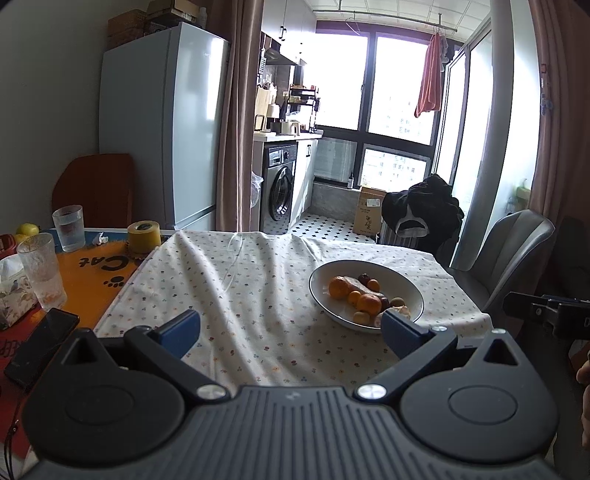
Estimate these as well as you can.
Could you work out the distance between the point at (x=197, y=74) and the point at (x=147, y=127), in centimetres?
31.1 cm.
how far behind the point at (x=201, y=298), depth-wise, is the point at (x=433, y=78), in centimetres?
120.9 cm.
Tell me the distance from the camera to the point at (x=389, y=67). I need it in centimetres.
231.8 cm.
